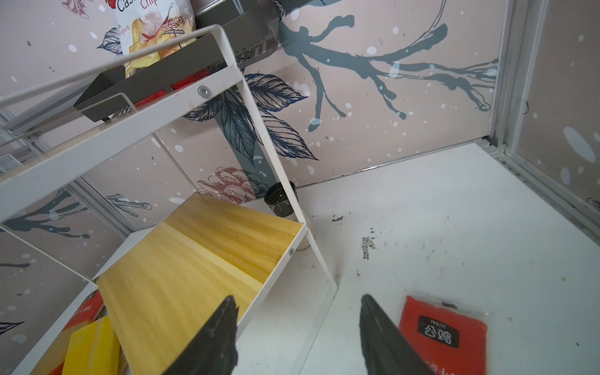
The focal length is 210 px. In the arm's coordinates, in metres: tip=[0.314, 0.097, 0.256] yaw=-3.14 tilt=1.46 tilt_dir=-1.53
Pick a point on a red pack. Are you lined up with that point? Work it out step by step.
Red pack: at (444, 335)
Spot straight below the gripper: below the image
Gap right in the image ≈ 0.103 m
Gap up in the image ≈ 0.058 m
Image right, in the arm's axes = (cos(yaw), sin(yaw)) = (cos(-3.14), sin(-3.14)) = (-1.000, -0.002)
Image up, in the arm's axes = (-sin(yaw), cos(yaw)) = (0.002, -1.000)
Move = gap right × image right + gap up × image up = 0.103 × (-1.000, -0.002) + 0.058 × (0.002, -1.000) = (-0.103, -0.058) m
Goal = tip + move = (0.314, 0.097) + (-0.103, -0.058) = (0.211, 0.039) m
Distance to move = √((-0.103)² + (-0.058)²) = 0.118 m
Lined up (within 0.02 m)? 0.118 ≥ 0.02, so no
